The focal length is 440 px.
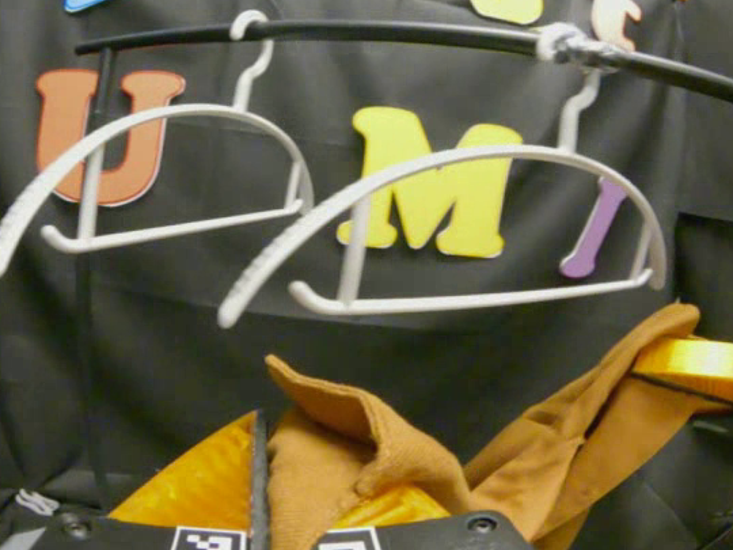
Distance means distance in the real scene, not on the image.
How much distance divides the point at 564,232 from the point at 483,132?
0.28m

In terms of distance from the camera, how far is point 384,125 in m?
0.69

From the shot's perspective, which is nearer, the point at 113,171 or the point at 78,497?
the point at 113,171

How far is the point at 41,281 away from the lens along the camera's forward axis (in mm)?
665

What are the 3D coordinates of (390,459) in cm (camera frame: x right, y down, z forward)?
(0.8, 5.3, 10.2)

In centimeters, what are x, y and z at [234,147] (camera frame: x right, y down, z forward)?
(-21.4, -23.7, 66.8)

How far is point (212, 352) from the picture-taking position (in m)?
0.76

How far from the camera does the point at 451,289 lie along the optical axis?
0.81 metres

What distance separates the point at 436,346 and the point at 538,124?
1.689ft

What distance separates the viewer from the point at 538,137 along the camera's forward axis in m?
0.75

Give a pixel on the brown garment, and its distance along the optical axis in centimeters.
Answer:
(365,447), 11.7 centimeters

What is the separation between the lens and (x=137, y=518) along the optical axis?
7.3 cm

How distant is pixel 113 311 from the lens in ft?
2.30

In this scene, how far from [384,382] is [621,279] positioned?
57.7 centimetres

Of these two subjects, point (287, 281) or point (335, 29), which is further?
point (287, 281)

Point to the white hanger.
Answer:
(447, 236)

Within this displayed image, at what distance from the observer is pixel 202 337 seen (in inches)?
29.38

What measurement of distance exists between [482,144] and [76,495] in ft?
4.49
